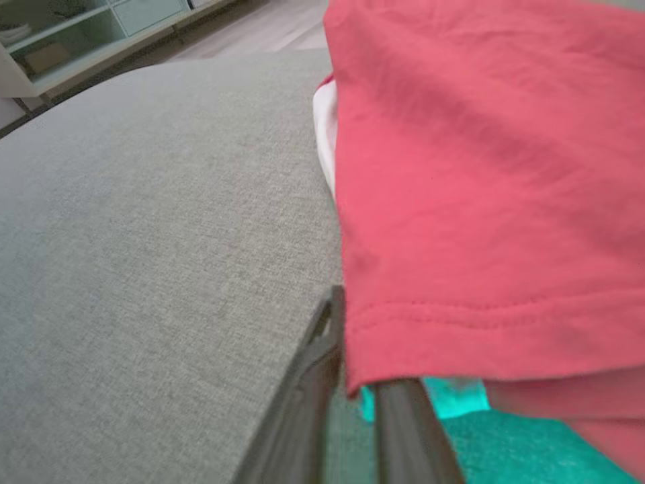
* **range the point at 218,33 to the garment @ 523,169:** 2.564m.
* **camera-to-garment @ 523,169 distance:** 0.098m.
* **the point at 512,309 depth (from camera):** 0.076m.
